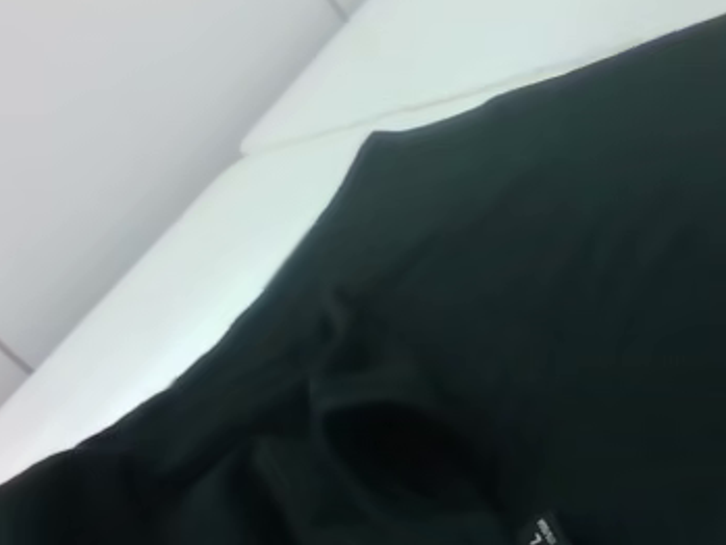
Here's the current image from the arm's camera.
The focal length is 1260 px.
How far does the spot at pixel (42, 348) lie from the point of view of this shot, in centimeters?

95.7 centimeters

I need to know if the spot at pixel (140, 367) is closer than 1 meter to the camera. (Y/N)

Y

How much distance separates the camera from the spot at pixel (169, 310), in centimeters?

79.3 centimeters

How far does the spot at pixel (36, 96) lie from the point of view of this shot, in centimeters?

94.9 centimeters

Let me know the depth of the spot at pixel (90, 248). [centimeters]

97.4 centimeters

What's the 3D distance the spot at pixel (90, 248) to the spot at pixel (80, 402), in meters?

0.228 meters

